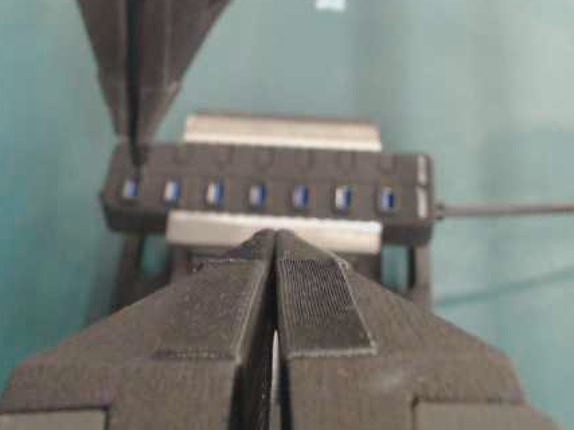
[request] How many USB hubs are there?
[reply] There is one USB hub.
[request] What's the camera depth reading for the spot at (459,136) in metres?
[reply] 0.476m
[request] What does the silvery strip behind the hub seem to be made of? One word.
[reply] Metal
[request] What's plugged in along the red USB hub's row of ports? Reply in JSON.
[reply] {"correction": "the USB hub is black, not red", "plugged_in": null, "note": "the row of ports looks empty"}
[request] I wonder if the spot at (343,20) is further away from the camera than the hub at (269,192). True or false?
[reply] true
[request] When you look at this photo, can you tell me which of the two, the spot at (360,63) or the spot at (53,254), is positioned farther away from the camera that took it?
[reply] the spot at (360,63)
